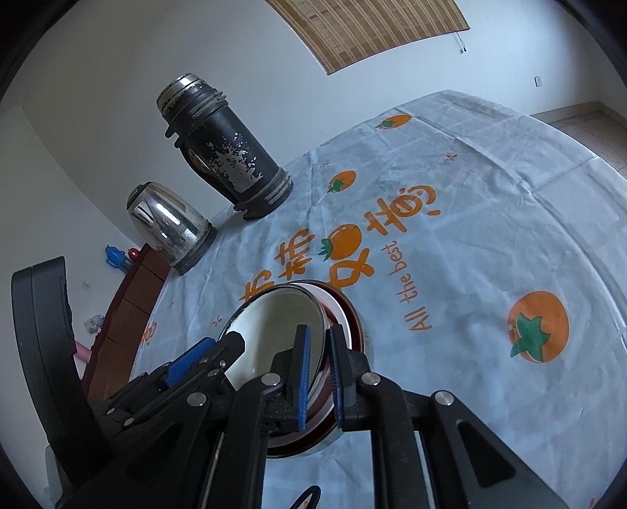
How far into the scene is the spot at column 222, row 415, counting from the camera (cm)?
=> Depth: 6.5 centimeters.
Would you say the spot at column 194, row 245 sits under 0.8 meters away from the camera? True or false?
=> True
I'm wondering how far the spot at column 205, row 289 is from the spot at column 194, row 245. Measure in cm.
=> Somewhere around 17.4 centimeters.
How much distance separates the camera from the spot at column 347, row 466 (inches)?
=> Roughly 5.0 inches from the viewpoint.
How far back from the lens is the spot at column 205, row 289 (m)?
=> I'd say 0.423 meters.
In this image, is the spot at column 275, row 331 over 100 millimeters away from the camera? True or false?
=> True
